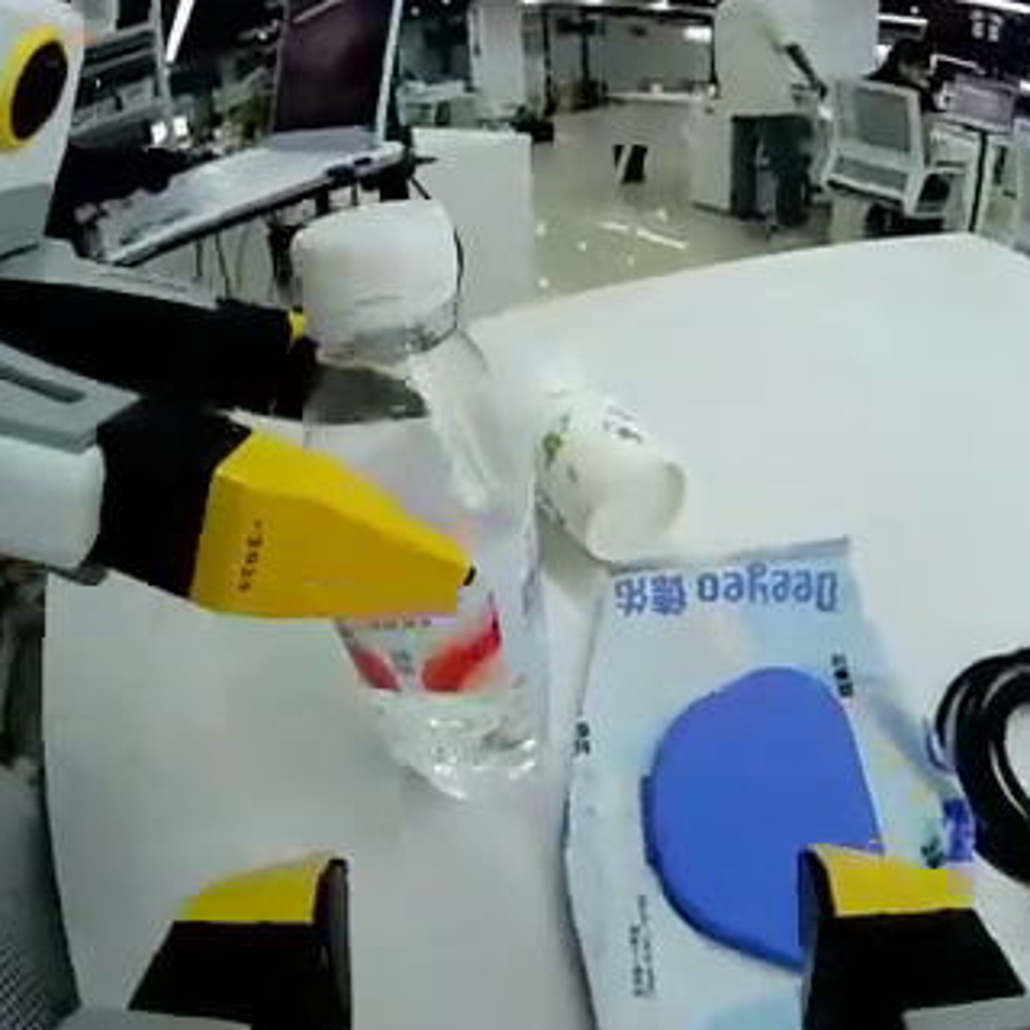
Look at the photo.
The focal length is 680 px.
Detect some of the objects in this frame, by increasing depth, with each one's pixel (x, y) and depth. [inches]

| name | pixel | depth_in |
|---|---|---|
| blue plastic object | [761, 770] | 8.1 |
| white paper cup | [606, 481] | 10.5 |
| white office chair | [880, 146] | 86.3 |

